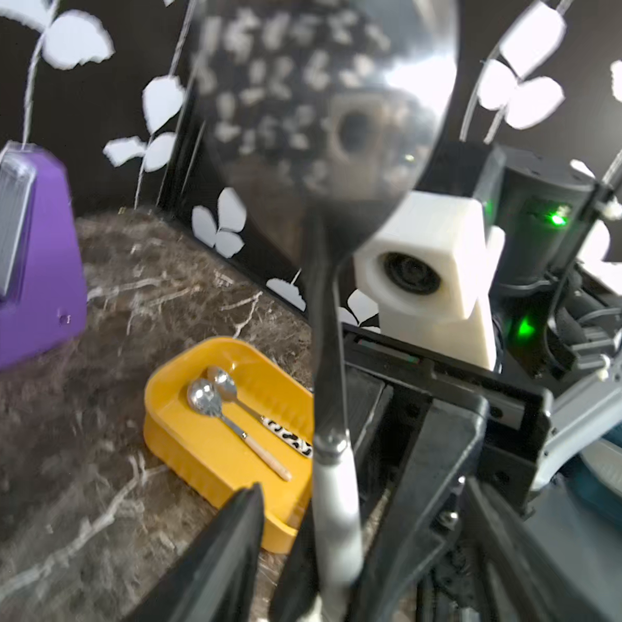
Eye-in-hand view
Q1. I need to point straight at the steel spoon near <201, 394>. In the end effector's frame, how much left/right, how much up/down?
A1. Left by 7.8 inches, then down by 8.3 inches.

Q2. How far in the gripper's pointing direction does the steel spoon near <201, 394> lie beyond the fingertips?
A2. 11.3 inches.

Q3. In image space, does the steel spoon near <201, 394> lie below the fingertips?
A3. No.

